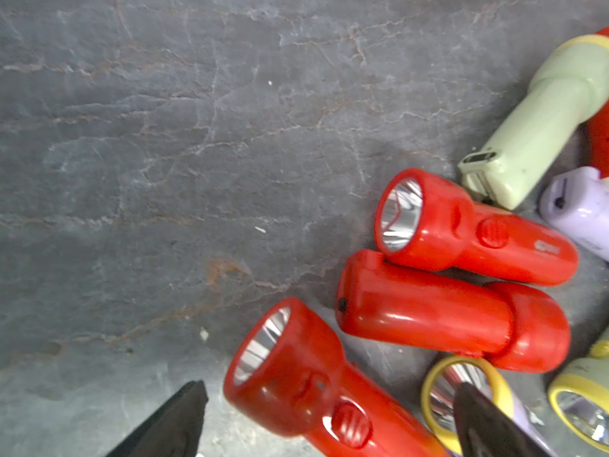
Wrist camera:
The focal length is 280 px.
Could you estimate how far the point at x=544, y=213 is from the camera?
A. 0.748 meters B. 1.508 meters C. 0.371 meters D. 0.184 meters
D. 0.184 meters
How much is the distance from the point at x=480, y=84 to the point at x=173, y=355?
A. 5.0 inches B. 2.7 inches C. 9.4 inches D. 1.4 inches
C. 9.4 inches
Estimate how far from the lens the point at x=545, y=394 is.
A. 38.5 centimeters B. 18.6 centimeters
B. 18.6 centimeters
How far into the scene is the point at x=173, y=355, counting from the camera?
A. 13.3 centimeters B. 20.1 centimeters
A. 13.3 centimeters
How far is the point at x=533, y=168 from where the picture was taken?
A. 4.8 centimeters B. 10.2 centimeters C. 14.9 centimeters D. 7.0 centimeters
C. 14.9 centimeters
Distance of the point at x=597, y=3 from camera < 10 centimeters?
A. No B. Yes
A. No
